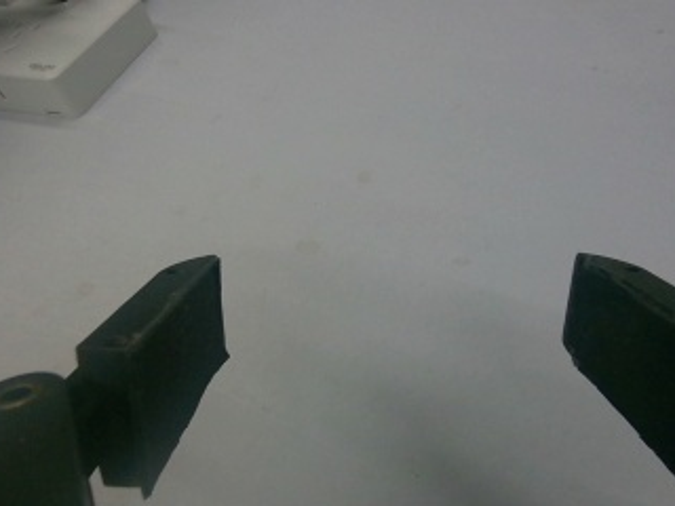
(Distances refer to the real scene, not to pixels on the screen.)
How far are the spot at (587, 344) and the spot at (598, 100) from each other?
16.7 cm
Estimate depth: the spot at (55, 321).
16.9 cm
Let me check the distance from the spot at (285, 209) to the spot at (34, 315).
10.1 cm
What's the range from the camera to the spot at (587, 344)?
8.9 cm
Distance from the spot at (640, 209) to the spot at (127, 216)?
20.6 cm
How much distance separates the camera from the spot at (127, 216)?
19.9 cm
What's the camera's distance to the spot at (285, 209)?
19.0 cm
